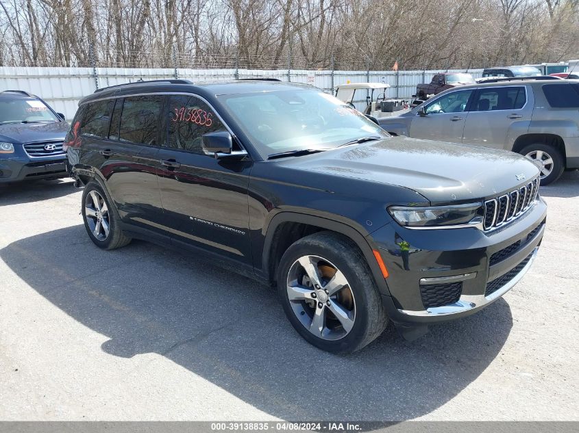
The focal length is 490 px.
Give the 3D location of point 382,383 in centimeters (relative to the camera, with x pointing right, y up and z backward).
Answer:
(58, -104, -304)

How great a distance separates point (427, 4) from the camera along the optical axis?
110ft

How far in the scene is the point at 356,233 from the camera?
3018 millimetres

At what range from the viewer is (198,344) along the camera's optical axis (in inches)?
142

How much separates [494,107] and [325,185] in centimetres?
668

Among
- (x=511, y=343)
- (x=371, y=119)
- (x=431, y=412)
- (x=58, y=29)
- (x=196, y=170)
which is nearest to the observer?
(x=431, y=412)

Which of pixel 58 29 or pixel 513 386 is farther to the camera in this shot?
pixel 58 29

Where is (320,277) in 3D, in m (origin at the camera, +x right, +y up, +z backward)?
(0.21, -0.41, -3.33)

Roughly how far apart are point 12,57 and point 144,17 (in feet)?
20.1

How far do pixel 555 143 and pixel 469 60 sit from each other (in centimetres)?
3409

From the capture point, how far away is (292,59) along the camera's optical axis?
2973cm

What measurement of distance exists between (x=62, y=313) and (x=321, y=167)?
2572 millimetres

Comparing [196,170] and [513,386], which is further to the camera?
[196,170]

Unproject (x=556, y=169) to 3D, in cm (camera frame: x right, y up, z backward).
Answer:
(441, 78, -807)

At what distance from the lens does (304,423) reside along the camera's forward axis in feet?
8.95

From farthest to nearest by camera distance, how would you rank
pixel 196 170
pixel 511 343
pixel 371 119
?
pixel 371 119, pixel 196 170, pixel 511 343

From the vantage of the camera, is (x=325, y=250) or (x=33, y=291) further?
(x=33, y=291)

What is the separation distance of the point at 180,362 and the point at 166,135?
2095 millimetres

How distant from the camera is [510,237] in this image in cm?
307

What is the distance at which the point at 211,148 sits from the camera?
3625 mm

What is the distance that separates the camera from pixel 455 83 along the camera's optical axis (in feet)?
71.1

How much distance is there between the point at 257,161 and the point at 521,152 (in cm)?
637

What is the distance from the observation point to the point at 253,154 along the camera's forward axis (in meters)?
3.70
